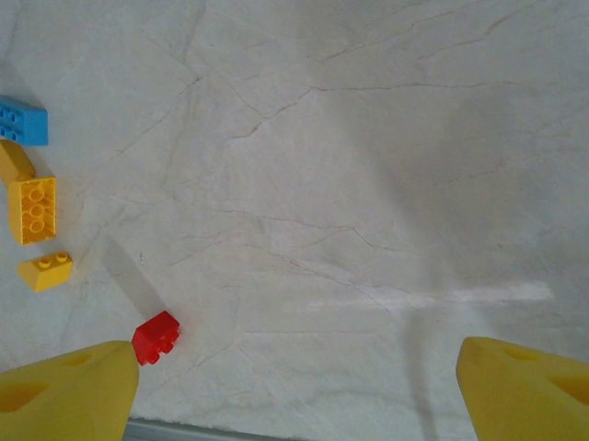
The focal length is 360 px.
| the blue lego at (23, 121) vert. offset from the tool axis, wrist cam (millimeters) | up 14 |
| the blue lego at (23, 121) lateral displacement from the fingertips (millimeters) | left 230 |
